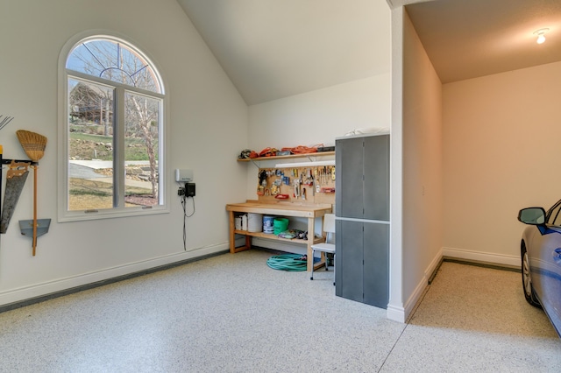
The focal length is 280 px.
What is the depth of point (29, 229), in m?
2.896
